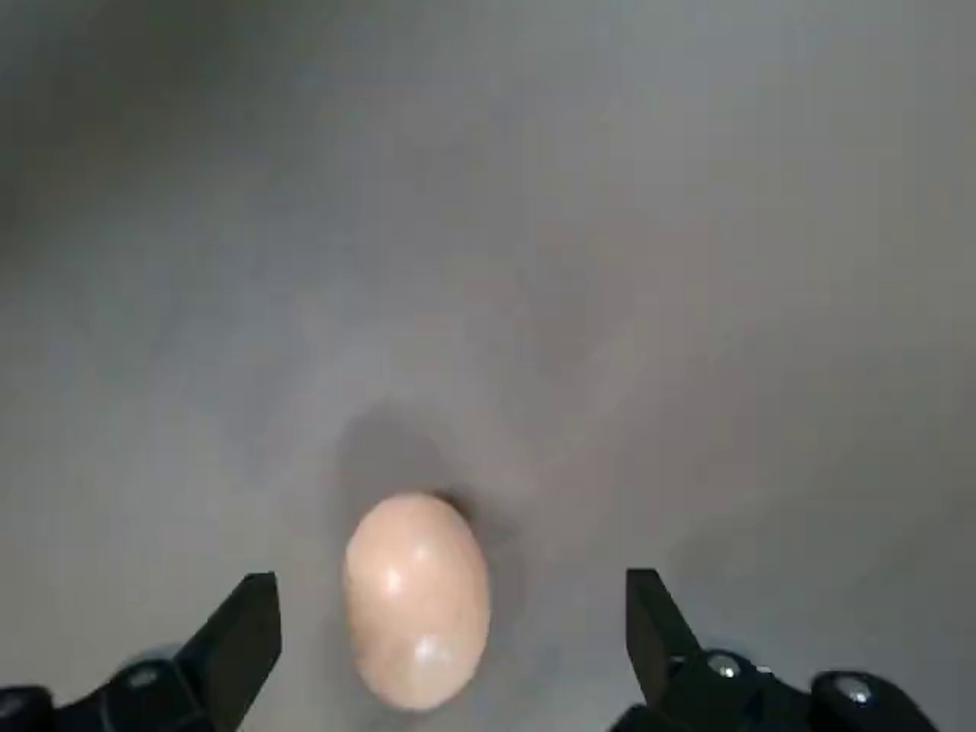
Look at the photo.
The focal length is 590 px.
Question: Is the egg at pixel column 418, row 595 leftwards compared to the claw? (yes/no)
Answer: Yes.

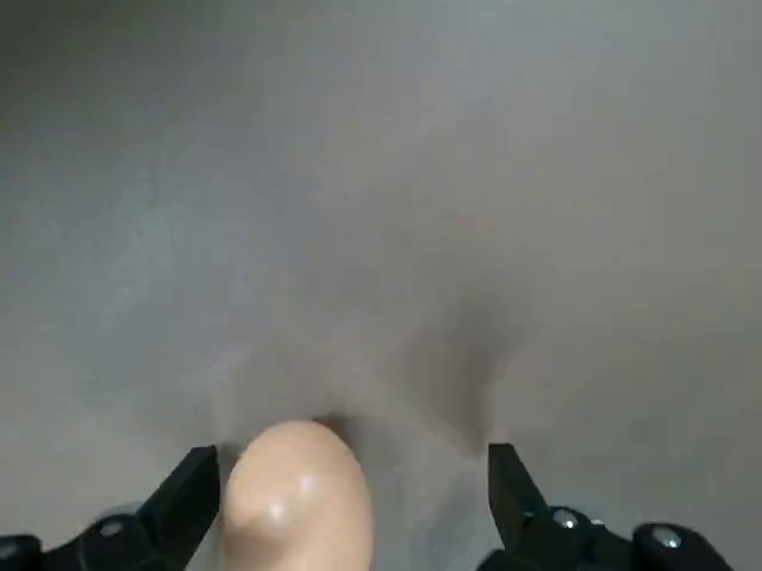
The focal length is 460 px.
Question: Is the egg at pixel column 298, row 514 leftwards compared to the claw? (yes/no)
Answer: Yes.

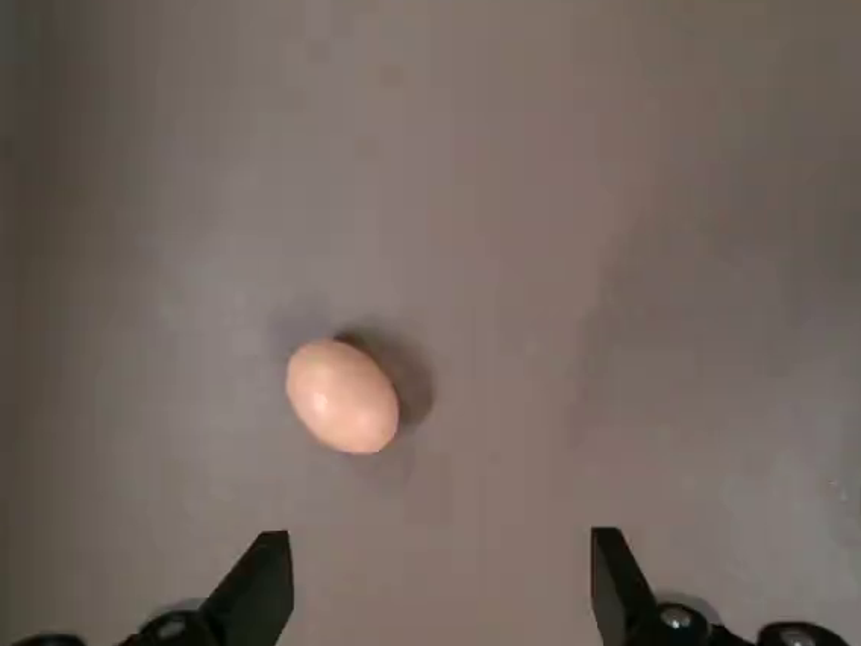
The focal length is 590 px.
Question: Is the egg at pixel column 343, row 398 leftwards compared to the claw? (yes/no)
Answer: Yes.

